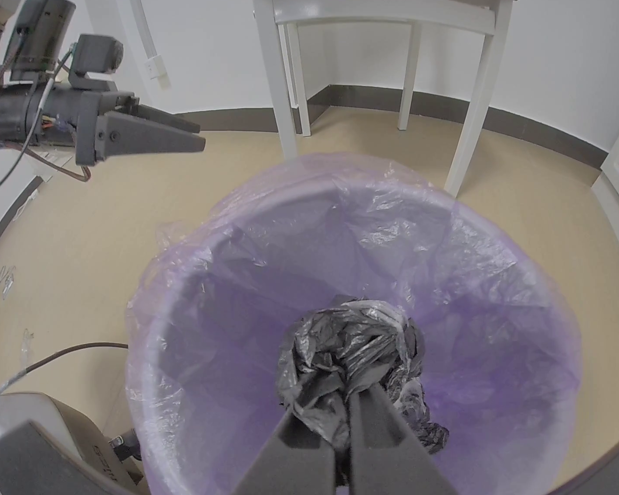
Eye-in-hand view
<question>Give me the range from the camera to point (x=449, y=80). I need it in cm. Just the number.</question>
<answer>59.0</answer>
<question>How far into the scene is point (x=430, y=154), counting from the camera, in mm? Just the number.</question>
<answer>569</answer>
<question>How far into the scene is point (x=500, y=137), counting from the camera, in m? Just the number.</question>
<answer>0.606</answer>
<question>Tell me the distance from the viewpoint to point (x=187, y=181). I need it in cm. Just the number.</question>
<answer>65.6</answer>
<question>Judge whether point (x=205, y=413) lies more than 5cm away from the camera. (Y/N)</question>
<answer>Y</answer>
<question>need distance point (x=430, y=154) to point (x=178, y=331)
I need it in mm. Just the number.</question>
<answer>698</answer>
